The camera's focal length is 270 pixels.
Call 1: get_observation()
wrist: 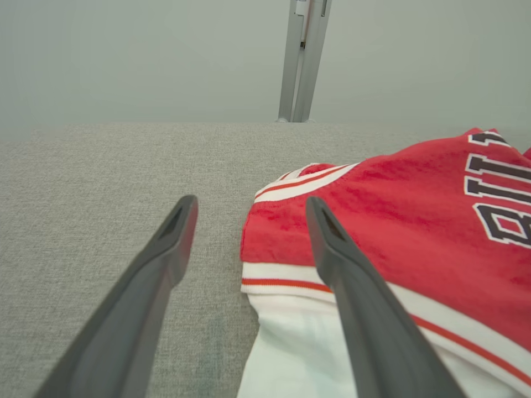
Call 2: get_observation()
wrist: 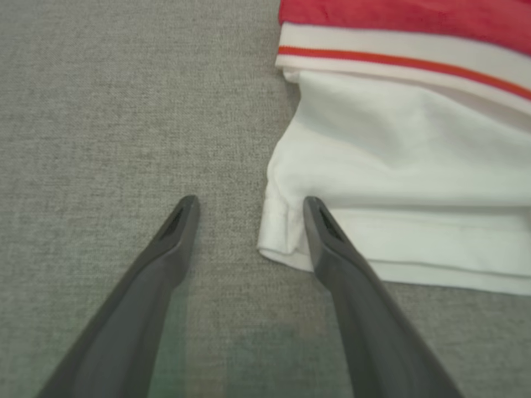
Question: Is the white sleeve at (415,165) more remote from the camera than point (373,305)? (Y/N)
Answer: Y.

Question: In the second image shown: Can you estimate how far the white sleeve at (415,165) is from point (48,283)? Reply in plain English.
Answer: Estimated: 135mm.

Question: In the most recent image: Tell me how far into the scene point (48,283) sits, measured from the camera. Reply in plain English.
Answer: About 82mm.

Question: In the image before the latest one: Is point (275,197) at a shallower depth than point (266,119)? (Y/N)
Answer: Y.

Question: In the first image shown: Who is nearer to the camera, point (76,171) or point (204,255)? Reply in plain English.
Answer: Point (204,255) is closer.

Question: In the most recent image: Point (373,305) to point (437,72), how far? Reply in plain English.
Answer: approx 86mm

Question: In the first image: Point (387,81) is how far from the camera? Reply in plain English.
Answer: It's 642mm away.

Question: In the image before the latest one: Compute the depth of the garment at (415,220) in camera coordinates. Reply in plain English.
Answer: I'd estimate 174mm.

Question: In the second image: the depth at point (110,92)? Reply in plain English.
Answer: Looks like 112mm.

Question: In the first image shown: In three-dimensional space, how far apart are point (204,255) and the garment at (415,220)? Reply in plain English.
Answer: Close to 135mm.

